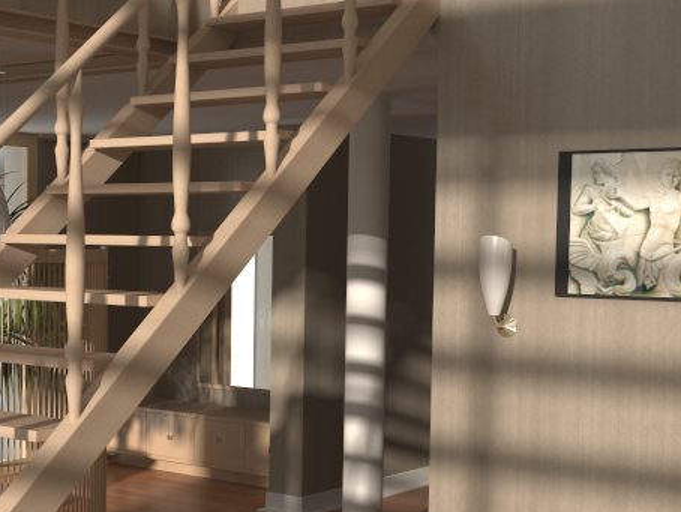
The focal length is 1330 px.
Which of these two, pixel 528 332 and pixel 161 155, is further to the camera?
pixel 161 155

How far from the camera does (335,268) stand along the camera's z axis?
8.27 meters

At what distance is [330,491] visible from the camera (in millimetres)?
8268

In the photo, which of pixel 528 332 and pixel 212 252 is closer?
pixel 212 252

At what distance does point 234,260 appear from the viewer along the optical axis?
3940mm

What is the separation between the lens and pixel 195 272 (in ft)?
12.5

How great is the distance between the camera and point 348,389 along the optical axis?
21.8 ft

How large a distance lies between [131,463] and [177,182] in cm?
622

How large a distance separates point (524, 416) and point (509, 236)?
0.63 m

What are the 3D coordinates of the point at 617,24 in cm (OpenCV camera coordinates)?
(90, -75, 452)

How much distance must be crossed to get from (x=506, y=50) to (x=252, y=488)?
486 cm

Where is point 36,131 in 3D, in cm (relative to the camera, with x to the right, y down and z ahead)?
(-209, -86, 907)

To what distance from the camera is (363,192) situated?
6590 millimetres

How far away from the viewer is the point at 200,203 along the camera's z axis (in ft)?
32.4

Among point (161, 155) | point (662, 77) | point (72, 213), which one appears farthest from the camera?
point (161, 155)

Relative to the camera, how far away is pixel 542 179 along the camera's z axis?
4666 mm

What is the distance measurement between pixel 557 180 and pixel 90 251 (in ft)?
5.66

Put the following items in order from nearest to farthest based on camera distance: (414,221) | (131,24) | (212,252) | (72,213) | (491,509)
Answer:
(72,213) → (212,252) → (491,509) → (131,24) → (414,221)

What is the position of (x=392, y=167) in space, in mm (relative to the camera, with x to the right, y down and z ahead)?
(329, -573, 8787)

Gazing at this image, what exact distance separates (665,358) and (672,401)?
14cm

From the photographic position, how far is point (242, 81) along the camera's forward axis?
612 cm

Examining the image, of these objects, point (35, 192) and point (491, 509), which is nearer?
point (491, 509)

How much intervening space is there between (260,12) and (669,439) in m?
2.14
